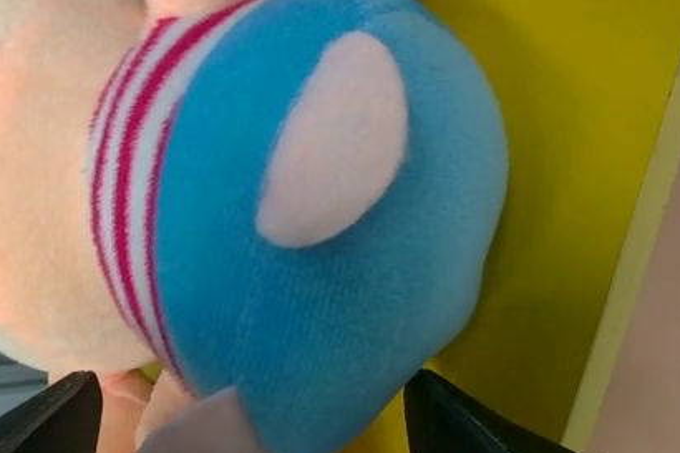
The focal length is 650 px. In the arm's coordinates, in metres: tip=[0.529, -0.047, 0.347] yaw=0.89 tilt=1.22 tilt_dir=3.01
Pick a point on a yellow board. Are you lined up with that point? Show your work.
Yellow board: pixel (574, 0)
Spot straight below the gripper: (624, 367)
Gap right in the picture ≈ 0.058 m (as if seen from straight overhead; perspective puts the point's pixel left of the landing spot)
Gap up in the picture ≈ 0.078 m
Picture right, in the arm's axes = (cos(yaw), sin(yaw)) = (cos(0.89), sin(0.89)) = (0.629, 0.777)
Picture up, in the arm's axes = (-sin(yaw), cos(yaw)) = (-0.777, 0.629)
Move = gap right · picture right + gap up · picture up = 0.058 · (0.629, 0.777) + 0.078 · (-0.777, 0.629) = (-0.024, 0.094) m
Goal = tip + move = (0.529, -0.047) + (-0.024, 0.094) = (0.505, 0.047) m
Distance to move = √((-0.024)² + 0.094²) = 0.097 m
Lined up (within 0.02 m)? 0.097 ≥ 0.02, so no
